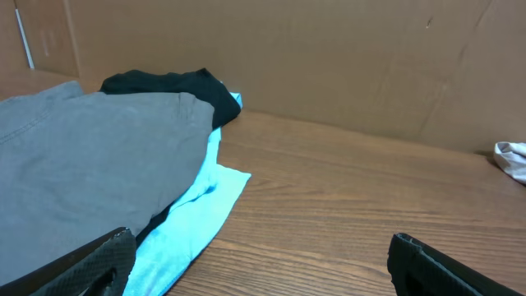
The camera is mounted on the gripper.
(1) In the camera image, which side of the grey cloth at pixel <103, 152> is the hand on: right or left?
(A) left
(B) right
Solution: B
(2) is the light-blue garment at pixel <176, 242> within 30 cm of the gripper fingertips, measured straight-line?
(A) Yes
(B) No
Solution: A
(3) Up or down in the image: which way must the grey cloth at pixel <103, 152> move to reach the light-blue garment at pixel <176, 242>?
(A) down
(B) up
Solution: A
